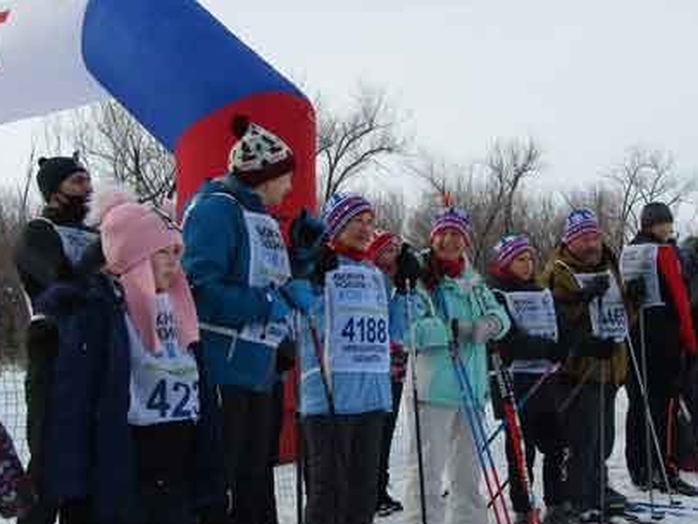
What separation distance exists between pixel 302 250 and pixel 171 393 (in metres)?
1.24

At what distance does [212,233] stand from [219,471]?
1052 mm

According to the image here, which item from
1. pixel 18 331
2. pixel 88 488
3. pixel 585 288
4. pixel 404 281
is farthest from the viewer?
pixel 18 331

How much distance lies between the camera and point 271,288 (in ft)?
13.4

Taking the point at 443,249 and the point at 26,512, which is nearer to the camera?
the point at 26,512

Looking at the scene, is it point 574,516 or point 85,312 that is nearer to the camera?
point 85,312

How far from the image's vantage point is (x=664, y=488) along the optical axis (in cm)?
722

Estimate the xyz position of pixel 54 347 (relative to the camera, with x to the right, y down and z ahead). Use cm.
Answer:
(-89, 26, 302)

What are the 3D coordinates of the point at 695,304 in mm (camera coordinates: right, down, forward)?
(2911, 352, 8052)

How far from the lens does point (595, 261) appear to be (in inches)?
255

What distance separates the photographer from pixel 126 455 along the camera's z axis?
9.33 feet

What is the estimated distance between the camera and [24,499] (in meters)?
3.06

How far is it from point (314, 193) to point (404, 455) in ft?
9.18

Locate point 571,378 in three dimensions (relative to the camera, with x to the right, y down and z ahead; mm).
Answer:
(1353, 707, 5857)

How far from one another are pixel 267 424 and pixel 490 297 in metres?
1.84

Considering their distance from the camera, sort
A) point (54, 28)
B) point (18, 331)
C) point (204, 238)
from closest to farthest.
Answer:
point (204, 238), point (54, 28), point (18, 331)

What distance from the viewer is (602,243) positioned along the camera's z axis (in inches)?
254

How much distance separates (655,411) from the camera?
7311mm

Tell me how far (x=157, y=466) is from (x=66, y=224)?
5.52 feet

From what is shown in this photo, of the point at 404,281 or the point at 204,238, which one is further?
the point at 404,281

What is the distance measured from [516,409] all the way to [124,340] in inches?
133

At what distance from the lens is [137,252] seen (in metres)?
3.02

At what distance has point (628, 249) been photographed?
7.46m
